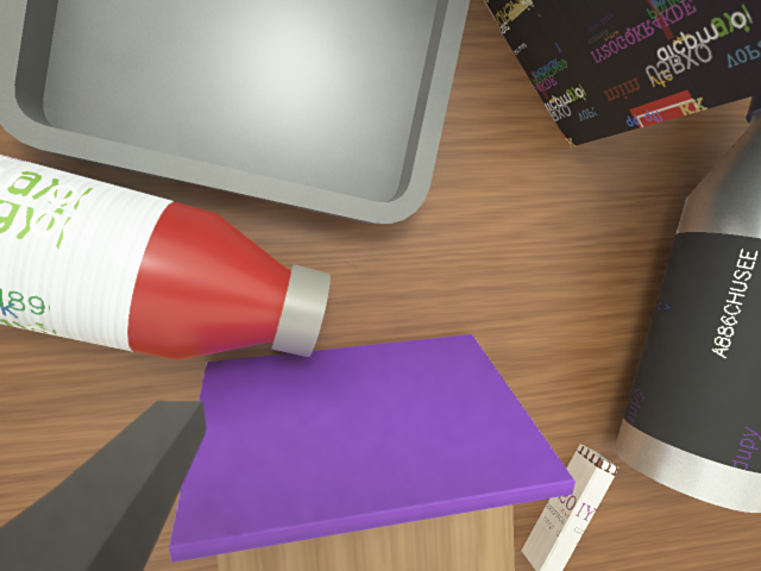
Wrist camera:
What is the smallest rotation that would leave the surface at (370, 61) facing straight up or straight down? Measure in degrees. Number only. 0
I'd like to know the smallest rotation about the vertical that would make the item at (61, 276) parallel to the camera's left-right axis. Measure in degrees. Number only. 15
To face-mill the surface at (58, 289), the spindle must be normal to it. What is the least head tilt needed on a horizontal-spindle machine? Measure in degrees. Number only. 76
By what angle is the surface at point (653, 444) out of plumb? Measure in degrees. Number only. 16
